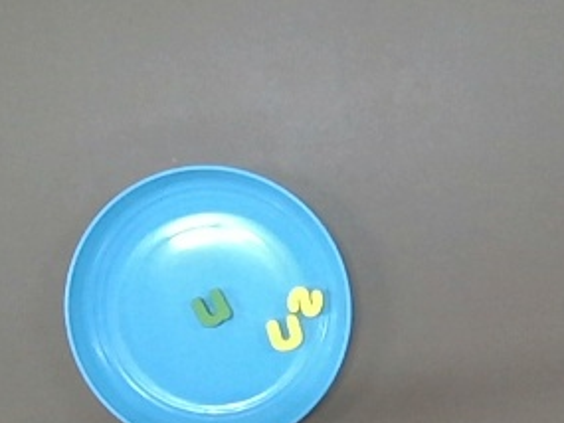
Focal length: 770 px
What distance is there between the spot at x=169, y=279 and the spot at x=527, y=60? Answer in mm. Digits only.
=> 292
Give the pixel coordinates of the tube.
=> no tube in this image
